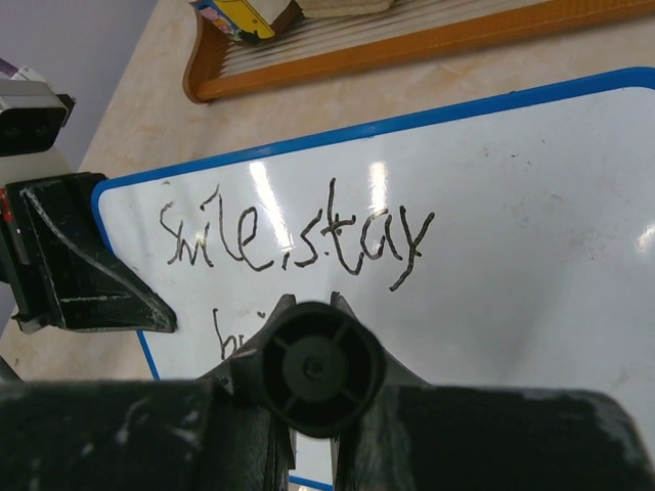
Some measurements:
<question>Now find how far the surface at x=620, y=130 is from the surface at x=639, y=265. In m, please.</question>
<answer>Close to 0.046 m.</answer>
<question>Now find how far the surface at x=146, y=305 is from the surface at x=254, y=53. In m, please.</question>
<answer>Close to 0.334 m.</answer>
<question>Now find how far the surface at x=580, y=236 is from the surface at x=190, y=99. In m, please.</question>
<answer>Close to 0.451 m.</answer>
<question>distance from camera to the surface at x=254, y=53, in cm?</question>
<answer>The surface at x=254, y=53 sits about 46.2 cm away.</answer>
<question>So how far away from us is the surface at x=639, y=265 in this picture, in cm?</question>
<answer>The depth is 13.6 cm.</answer>
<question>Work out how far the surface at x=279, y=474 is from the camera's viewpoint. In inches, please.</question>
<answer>About 3.1 in.</answer>
